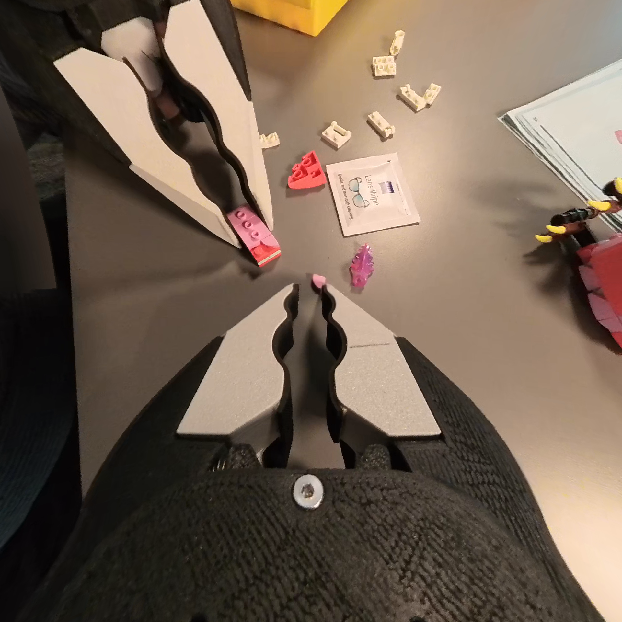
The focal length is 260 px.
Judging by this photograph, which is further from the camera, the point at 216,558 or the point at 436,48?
the point at 436,48

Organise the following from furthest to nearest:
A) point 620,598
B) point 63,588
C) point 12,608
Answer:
point 12,608 > point 620,598 > point 63,588

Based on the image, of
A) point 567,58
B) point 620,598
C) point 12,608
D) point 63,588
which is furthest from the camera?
point 567,58

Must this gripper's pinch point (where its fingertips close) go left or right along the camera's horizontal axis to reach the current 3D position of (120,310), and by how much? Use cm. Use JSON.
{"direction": "left", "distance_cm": 11.3}

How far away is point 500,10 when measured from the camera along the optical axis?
225mm

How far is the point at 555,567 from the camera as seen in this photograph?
1.73 inches

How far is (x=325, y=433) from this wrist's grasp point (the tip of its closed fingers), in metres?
0.079

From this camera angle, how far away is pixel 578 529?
11.9 centimetres

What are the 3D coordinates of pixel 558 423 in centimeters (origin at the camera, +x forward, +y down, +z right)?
(13.2, 5.7, 12.5)

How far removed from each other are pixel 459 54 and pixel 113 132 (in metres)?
0.261

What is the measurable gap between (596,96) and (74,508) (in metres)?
0.507

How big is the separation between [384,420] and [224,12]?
0.181 m

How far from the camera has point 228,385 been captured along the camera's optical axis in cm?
7.7

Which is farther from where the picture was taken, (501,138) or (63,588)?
(501,138)

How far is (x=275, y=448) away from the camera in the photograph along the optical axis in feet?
0.432

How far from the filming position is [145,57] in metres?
0.132

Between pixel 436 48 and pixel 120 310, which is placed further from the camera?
pixel 436 48

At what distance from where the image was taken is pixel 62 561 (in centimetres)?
4.5

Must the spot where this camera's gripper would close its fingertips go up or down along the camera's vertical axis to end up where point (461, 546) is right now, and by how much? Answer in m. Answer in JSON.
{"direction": "down", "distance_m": 0.053}

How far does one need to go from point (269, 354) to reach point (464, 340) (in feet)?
0.376

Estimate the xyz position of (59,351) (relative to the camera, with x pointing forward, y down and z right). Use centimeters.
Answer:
(21.0, 3.2, -20.2)

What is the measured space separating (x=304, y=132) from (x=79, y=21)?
0.408ft

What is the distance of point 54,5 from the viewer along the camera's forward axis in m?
0.099

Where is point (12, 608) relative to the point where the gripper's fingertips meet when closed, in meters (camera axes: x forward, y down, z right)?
(0.026, 0.218, -0.205)

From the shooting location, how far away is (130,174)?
184 millimetres

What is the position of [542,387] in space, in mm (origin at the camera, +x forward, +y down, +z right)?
(137, 40, 121)

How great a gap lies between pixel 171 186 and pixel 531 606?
174mm
